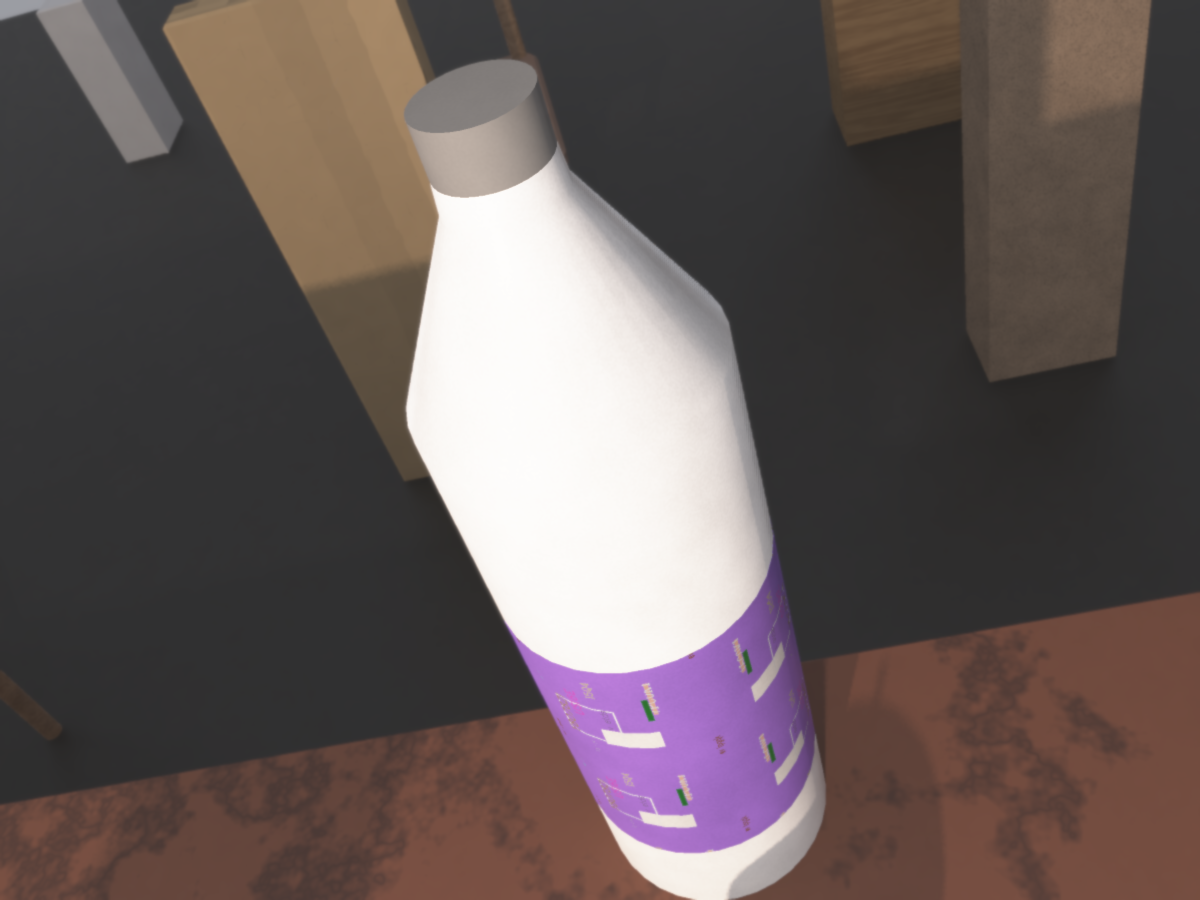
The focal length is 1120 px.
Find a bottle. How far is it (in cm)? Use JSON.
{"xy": [610, 494], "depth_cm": 26.6}
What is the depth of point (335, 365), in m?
2.258
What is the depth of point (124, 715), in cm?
174.1
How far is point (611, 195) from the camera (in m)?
2.454
